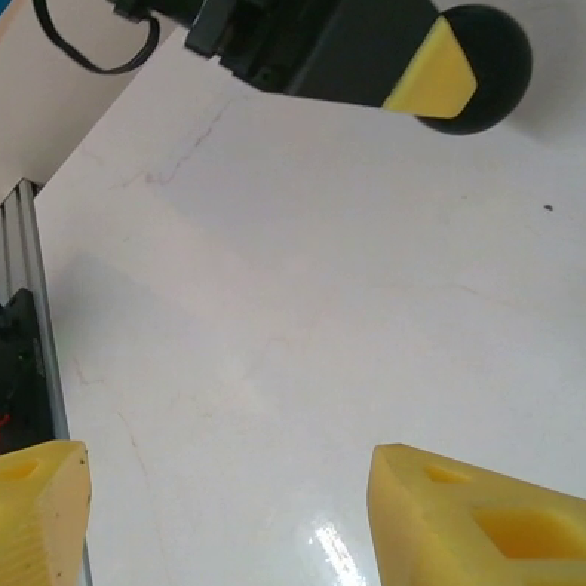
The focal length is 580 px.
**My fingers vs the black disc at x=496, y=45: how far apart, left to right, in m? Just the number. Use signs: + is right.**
0.100

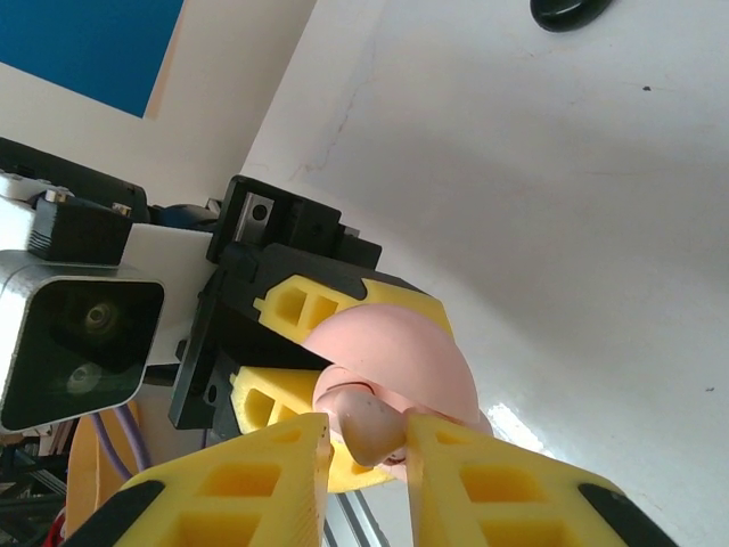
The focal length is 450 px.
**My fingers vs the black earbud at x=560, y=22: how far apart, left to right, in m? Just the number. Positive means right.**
0.108

